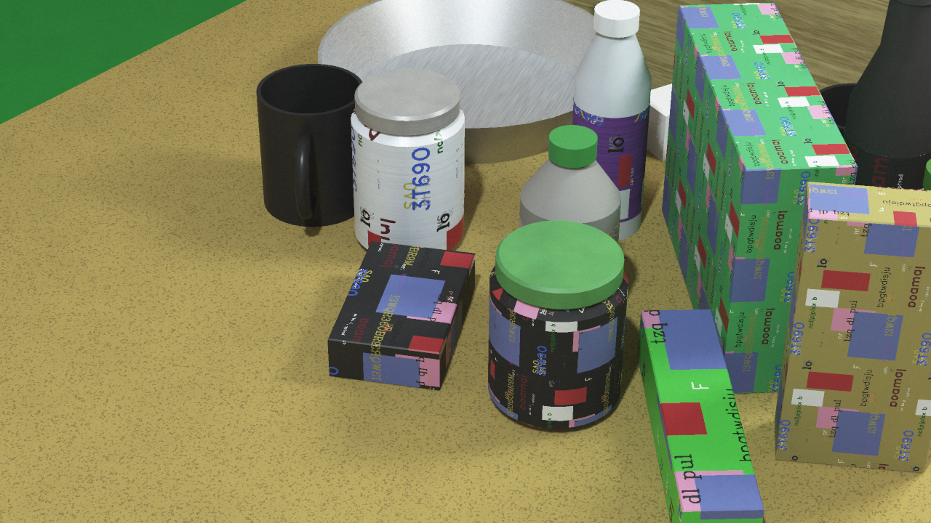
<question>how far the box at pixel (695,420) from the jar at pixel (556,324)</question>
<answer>98 millimeters</answer>
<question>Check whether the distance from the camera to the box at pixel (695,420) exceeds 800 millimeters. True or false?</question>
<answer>true</answer>
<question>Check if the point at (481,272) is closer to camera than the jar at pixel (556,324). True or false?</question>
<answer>false</answer>
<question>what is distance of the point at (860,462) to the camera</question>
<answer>1038 millimeters</answer>
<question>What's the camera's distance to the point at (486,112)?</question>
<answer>1383 millimeters</answer>
